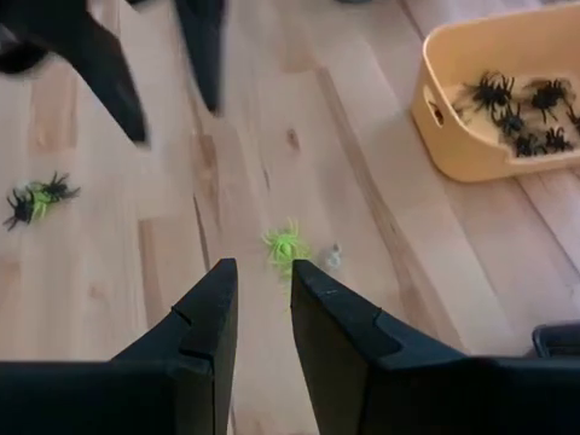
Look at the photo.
Operator: Sweeping your eyes across from the right edge, would the tiny black spider at 557,144 be seen before or after the midpoint?
Robot: before
Operator: Which of the tiny black spider at 557,144 or the green spider at 289,248 would a wiper moving upward from the image's bottom border reach sooner?
Robot: the green spider
Operator: If tape were laid horizontally from the left edge of the picture, which would it reach using less tape, the tiny black spider at 557,144 or the green spider at 289,248?
Robot: the green spider
Operator: If you crop this photo a little at a time from the top edge, which of the green spider at 289,248 or the tiny black spider at 557,144 gets cut off first?
Robot: the tiny black spider
